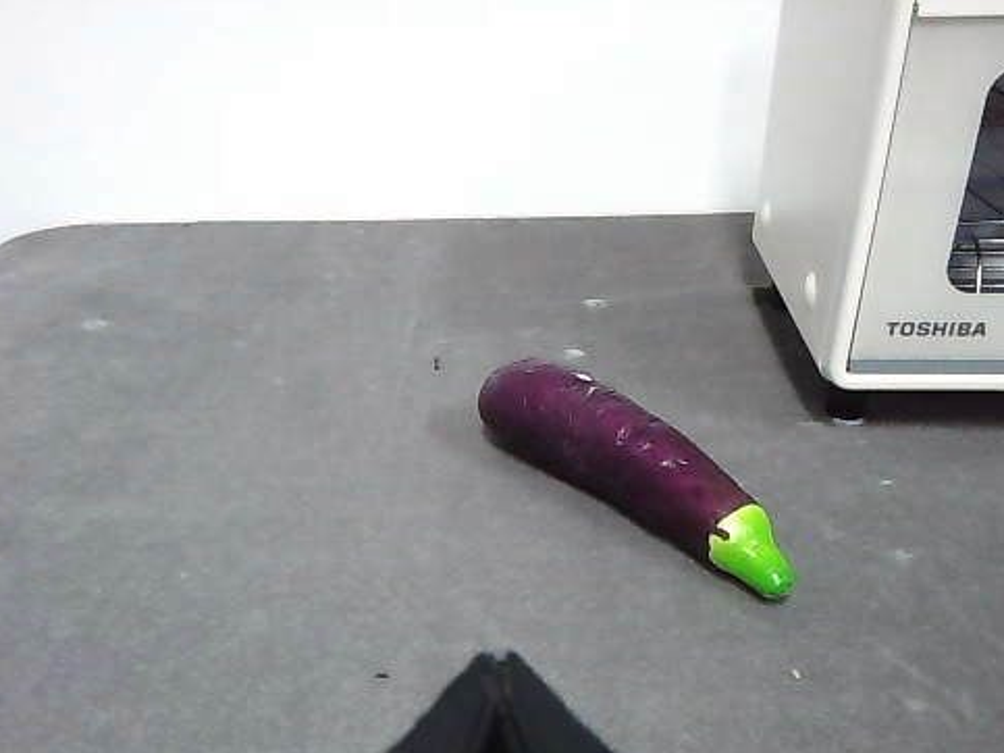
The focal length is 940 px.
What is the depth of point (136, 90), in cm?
68.6
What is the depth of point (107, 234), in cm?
72.5
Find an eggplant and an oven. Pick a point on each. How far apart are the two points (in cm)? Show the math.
Eggplant: at (616, 444), depth ≈ 36.6 cm
Oven: at (855, 202), depth ≈ 38.5 cm
Difference across the image ≈ 14.0 cm
Depth difference = 38.5 - 36.6 = 1.9 cm
Total distance = √(difference across the image² + depth difference²) = √(14.0² + 1.9²) = 14.1 cm
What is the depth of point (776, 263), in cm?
51.8
